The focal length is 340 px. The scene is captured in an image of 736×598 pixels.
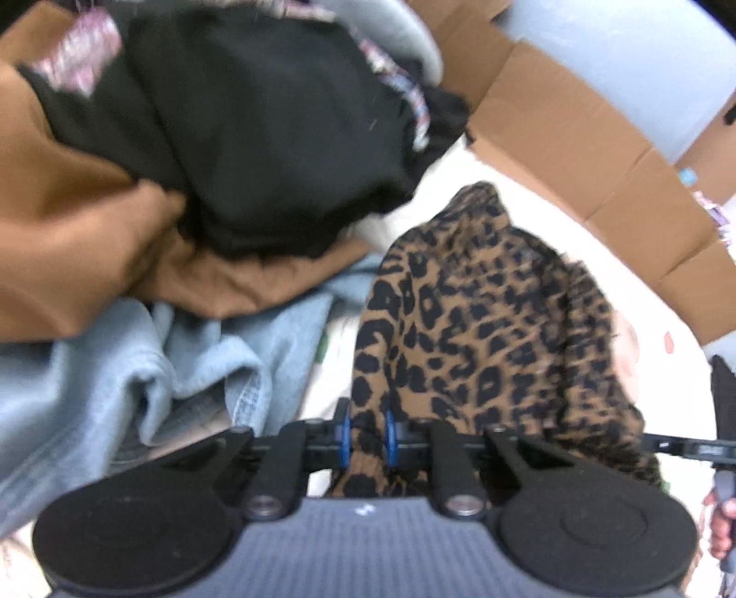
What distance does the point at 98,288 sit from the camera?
0.119 meters

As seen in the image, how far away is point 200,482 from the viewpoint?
6.1cm

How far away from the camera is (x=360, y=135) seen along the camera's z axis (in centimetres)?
21.4

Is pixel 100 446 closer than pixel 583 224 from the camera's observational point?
Yes

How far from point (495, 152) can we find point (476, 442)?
0.625 m

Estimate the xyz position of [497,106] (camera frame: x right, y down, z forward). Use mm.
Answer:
(241, -399, 507)

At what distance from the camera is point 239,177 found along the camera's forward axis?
0.182 meters

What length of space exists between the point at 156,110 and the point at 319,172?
110 millimetres

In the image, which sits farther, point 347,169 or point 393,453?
point 347,169

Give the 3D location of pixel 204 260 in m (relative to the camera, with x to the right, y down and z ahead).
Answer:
(-0.108, -0.041, 0.206)

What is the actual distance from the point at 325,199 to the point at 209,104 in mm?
94

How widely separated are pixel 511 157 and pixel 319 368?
56.9 centimetres

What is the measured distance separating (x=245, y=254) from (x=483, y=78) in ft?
1.824

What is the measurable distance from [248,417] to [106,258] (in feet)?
0.378

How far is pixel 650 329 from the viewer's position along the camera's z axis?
1.631 ft

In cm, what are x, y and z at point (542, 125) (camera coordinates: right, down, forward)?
(31.9, -35.9, 48.7)

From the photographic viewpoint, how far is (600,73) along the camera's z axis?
0.372 meters

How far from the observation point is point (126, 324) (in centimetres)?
14.1

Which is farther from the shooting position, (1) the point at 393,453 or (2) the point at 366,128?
(2) the point at 366,128

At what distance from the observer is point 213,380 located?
6.60 inches

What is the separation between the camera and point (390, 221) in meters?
0.349

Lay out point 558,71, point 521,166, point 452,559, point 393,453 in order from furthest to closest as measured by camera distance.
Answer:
point 521,166
point 558,71
point 393,453
point 452,559

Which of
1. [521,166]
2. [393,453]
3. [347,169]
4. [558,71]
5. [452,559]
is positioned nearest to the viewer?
[452,559]
